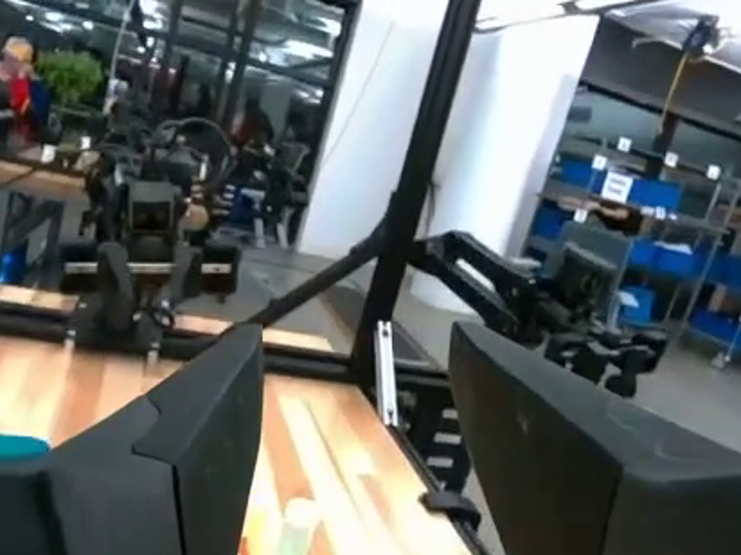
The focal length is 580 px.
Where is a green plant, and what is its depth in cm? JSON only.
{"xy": [67, 69], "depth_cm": 264.3}
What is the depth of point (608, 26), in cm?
515.8
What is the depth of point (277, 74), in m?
4.462
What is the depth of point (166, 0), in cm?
439.9
